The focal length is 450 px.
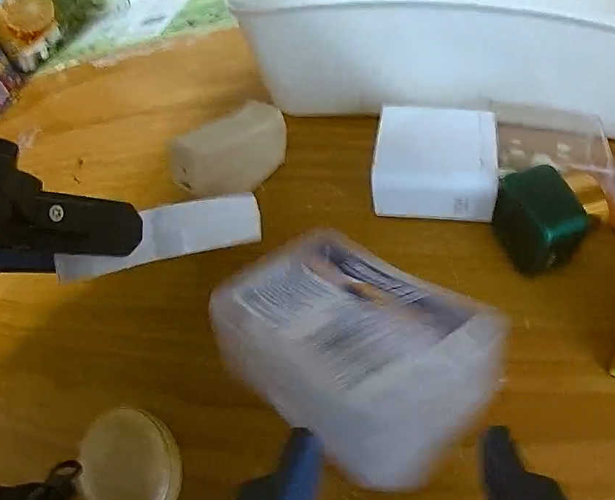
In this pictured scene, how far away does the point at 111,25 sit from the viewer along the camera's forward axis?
17.50 inches

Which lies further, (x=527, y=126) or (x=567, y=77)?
(x=527, y=126)

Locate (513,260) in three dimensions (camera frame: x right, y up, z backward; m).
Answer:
(0.094, -0.003, -0.194)

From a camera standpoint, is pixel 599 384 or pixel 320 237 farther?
pixel 320 237

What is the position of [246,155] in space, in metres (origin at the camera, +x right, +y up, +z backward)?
(-0.032, 0.048, -0.224)

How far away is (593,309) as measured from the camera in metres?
0.174

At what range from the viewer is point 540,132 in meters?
0.221

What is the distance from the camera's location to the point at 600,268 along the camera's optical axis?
0.184 metres

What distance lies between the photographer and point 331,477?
16.4cm

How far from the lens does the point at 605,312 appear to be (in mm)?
172

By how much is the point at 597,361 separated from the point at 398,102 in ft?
0.558

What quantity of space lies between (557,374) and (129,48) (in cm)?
44.8

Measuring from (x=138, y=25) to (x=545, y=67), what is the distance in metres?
0.409

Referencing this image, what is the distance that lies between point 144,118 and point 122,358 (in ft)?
0.604

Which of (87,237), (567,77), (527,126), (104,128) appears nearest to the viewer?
(87,237)

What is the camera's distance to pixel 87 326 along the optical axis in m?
0.230

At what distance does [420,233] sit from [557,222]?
69mm

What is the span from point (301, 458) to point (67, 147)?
1.097 ft

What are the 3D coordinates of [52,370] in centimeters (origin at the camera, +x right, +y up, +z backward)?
(-14.8, -6.0, -22.1)

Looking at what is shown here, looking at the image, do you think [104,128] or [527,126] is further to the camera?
[104,128]

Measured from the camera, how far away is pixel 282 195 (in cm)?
24.3

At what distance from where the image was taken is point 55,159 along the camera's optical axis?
1.066 feet

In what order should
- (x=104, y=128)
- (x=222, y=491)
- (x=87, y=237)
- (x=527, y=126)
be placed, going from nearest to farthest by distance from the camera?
(x=87, y=237) < (x=222, y=491) < (x=527, y=126) < (x=104, y=128)
